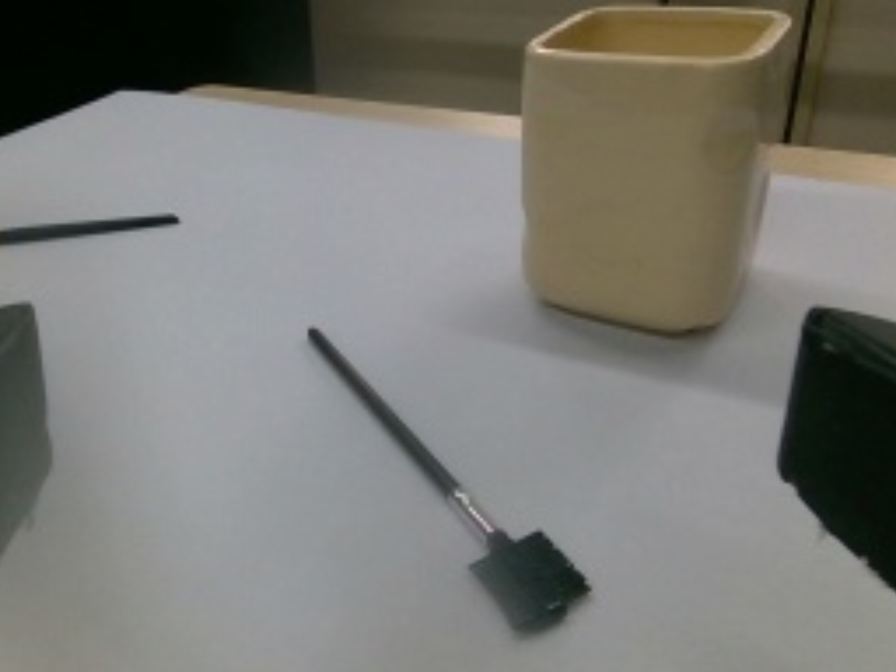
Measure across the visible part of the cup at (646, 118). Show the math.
True size: about 13.2 cm
Edges: (620, 324), (661, 8)
Apparent size = sqrt((661 - 620)^2 + (324 - 8)^2) = 319 px
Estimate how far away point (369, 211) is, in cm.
43.2
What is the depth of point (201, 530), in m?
0.24
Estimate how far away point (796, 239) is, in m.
0.35
